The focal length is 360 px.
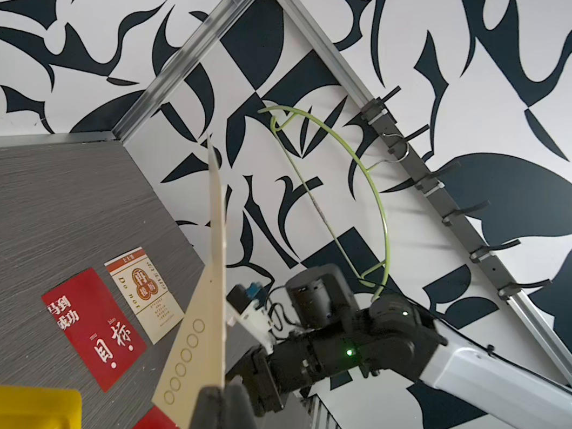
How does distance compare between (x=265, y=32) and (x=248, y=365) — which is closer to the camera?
(x=248, y=365)

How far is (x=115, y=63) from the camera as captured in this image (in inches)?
23.79

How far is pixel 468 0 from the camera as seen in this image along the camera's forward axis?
2.152 ft

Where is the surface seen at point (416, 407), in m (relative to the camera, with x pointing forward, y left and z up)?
(0.855, -0.265, -0.383)

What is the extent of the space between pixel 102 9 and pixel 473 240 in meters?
0.723

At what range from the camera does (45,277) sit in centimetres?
43.6

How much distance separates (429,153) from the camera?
722mm

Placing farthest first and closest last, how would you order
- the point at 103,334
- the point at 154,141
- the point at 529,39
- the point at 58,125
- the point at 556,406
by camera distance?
the point at 154,141
the point at 529,39
the point at 58,125
the point at 103,334
the point at 556,406

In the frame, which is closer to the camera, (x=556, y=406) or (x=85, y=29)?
(x=556, y=406)

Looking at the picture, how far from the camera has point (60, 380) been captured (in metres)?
0.388

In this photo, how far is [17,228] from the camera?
0.437 m

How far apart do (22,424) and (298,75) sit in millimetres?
705

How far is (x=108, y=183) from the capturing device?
2.158 feet

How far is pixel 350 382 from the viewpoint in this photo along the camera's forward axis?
34.34 inches

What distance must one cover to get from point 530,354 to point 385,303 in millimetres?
475

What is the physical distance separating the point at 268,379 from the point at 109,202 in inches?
16.31

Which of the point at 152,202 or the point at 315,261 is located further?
the point at 315,261

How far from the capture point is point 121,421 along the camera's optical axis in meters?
0.432

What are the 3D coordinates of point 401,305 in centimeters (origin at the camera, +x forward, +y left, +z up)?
(47.1, -13.0, -10.0)

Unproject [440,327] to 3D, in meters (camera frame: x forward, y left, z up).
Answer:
(0.460, -0.168, -0.119)

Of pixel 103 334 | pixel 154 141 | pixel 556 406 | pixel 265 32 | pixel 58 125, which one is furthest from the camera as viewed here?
pixel 154 141

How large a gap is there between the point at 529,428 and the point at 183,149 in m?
0.710

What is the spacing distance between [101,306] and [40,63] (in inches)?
13.69
